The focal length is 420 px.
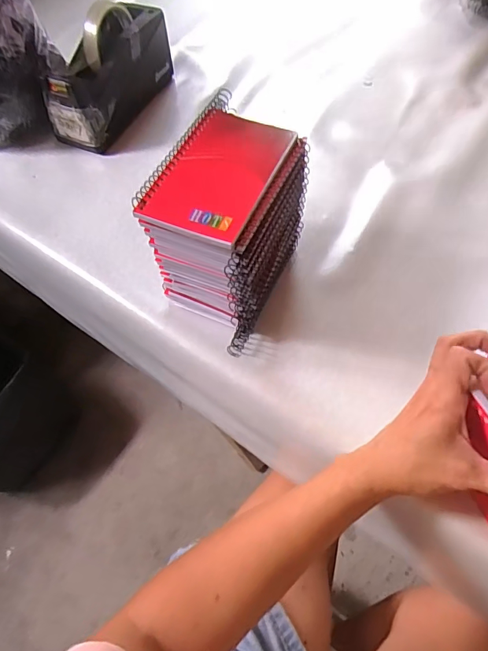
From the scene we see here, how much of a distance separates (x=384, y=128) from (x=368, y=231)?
6.91 inches

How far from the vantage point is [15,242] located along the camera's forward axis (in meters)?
0.505

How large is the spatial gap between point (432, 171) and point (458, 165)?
0.033 meters

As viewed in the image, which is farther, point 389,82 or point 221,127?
point 389,82

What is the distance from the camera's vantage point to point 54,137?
1.841 feet

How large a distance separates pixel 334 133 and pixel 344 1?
34.9cm

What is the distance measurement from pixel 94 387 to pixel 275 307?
0.869 meters

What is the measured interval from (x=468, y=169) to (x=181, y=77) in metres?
0.422

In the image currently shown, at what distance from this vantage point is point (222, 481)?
1.062 metres

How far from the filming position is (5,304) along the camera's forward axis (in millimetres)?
1255

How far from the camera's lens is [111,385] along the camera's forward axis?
1.200 meters

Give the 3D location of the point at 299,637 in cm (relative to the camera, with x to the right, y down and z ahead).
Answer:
(5.5, 30.8, 42.1)

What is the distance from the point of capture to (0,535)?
1058 mm

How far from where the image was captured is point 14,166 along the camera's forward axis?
536 mm

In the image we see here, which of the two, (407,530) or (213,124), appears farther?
(407,530)

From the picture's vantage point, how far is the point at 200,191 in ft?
1.029

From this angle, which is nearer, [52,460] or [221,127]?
[221,127]

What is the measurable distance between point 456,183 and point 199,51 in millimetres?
449

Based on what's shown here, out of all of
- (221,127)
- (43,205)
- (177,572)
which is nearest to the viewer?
(177,572)

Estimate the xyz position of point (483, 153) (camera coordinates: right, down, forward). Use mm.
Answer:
(292, -211, 524)

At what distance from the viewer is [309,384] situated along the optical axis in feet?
1.262

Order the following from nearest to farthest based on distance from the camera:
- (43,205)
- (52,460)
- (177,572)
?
(177,572) → (43,205) → (52,460)

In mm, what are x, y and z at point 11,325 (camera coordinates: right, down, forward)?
(-716, 1, 1280)
